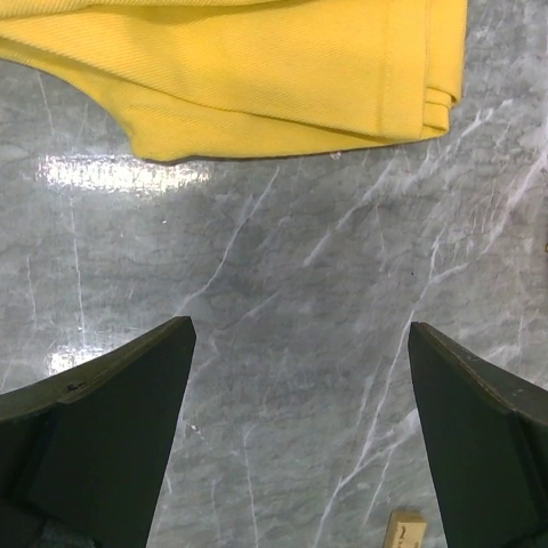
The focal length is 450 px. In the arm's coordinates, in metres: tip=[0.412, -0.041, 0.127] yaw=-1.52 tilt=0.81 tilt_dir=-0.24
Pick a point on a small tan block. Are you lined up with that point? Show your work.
Small tan block: at (407, 525)
Going straight down, the gripper lands at: (254, 285)
Gap right in the image ≈ 0.100 m
Gap up in the image ≈ -0.165 m
Image right, in the arm's axes = (cos(yaw), sin(yaw)) = (cos(-1.52), sin(-1.52)) = (0.051, -0.999)
Image up, in the arm's axes = (-sin(yaw), cos(yaw)) = (0.999, 0.051)
Move = gap right × image right + gap up × image up = 0.100 × (0.051, -0.999) + (-0.165) × (0.999, 0.051) = (-0.160, -0.108) m
New position = tip + move = (0.412, -0.041) + (-0.160, -0.108) = (0.252, -0.149) m
Distance to move = √((-0.160)² + (-0.108)²) = 0.193 m
Lined up (within 0.02 m)? 0.193 ≥ 0.02, so no
